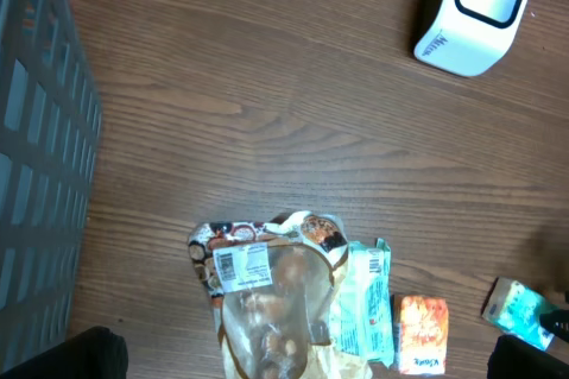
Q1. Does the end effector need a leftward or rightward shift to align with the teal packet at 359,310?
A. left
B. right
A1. B

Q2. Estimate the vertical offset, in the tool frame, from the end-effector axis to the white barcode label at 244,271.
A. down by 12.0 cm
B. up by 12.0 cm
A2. A

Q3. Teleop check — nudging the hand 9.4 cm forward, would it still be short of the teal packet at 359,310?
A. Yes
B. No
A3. A

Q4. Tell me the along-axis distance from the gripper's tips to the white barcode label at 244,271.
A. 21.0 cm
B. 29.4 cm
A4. A

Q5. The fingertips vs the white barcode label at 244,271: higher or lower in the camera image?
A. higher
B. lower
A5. B

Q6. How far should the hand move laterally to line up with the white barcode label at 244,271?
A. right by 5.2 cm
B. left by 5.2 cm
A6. B

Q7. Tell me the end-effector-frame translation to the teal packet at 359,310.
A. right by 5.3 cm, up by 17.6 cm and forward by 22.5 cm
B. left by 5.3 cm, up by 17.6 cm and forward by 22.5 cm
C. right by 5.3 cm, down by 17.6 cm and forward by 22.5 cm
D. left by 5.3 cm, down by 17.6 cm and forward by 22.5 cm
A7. C

